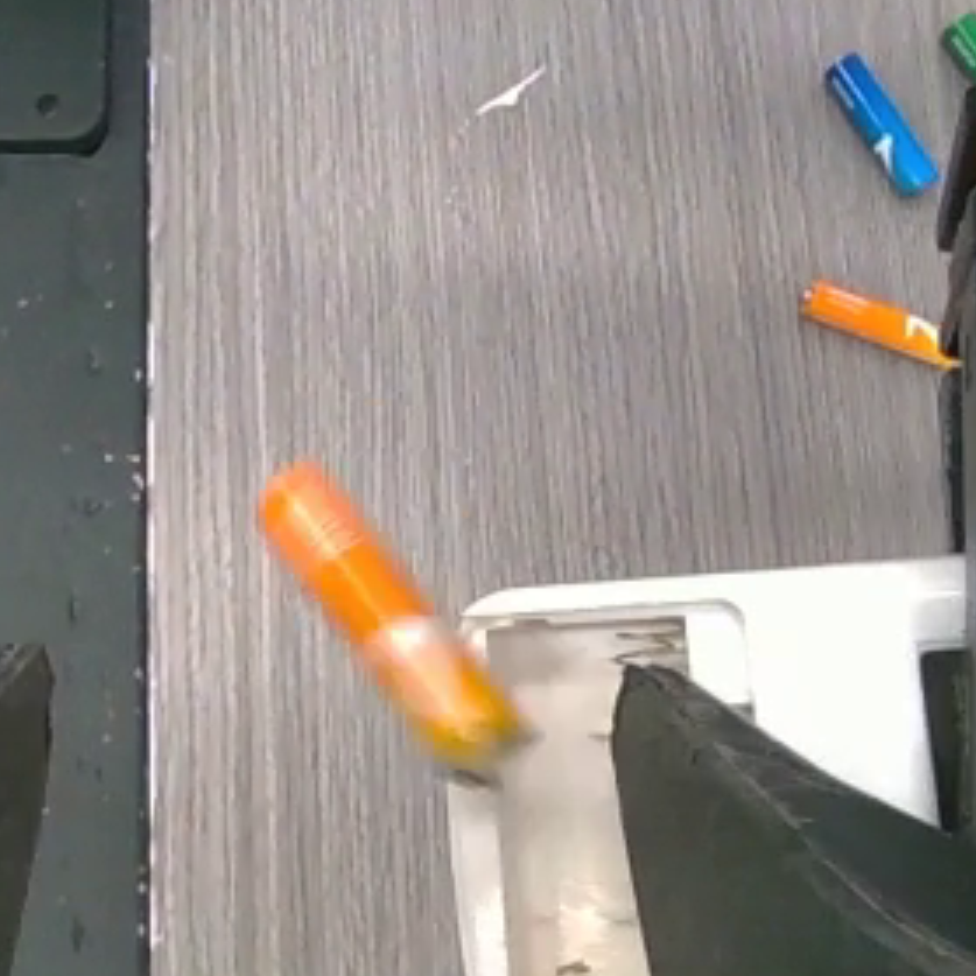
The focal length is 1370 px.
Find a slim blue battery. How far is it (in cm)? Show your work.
Position in the image: (858, 96)
Endpoints: (838, 60), (925, 191)
Size in the image = √((925 − 838)² + (191 − 60)²) = 157 px
Real size ≈ 4.4 cm
Distance = focal length × real size ÷ size in the image = 1370 × 4.4 ÷ 157 = 38.4 cm
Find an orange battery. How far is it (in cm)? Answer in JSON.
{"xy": [827, 306], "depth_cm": 36.3}
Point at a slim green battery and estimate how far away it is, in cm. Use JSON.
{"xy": [967, 43], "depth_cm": 38.0}
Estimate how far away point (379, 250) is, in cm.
36.8
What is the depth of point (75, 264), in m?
0.361
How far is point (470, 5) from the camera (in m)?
0.384
